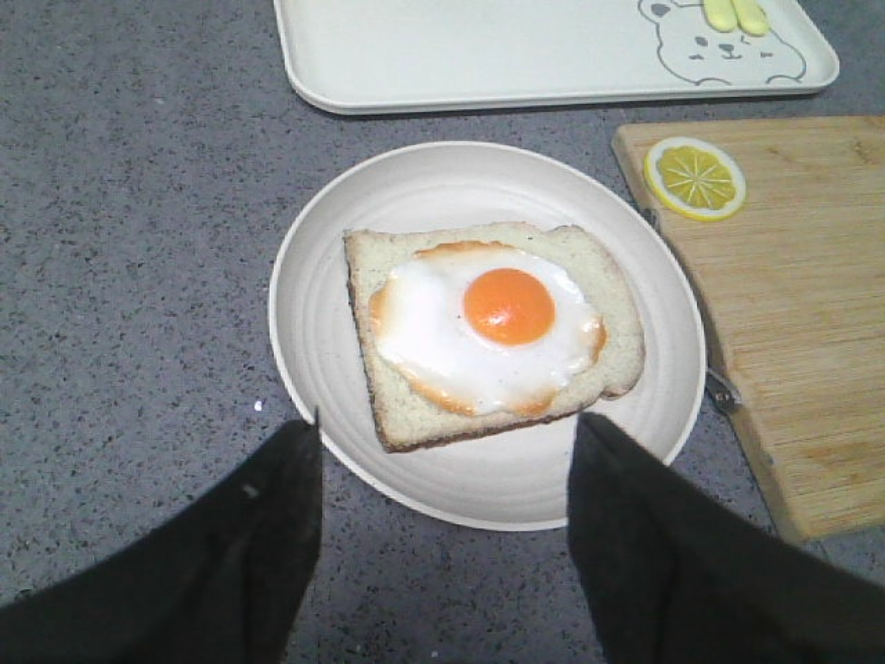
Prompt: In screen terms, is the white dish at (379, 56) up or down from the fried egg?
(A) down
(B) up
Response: (B) up

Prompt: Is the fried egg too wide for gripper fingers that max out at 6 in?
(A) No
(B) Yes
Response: (A) No

